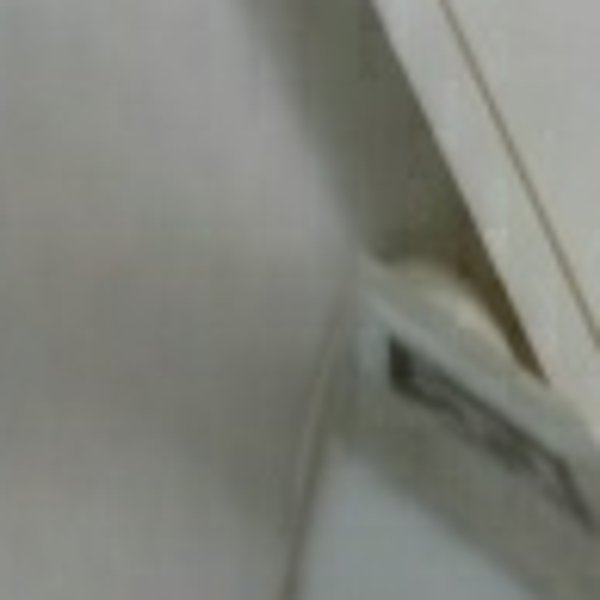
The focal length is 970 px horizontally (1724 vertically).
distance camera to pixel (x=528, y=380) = 121 millimeters
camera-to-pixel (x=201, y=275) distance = 153 millimeters
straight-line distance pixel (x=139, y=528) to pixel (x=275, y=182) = 37 millimeters
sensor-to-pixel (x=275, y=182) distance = 151 millimeters
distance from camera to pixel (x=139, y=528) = 157 millimeters
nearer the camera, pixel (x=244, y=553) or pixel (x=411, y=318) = Pixel (x=411, y=318)
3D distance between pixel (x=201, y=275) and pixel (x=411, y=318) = 50 millimeters
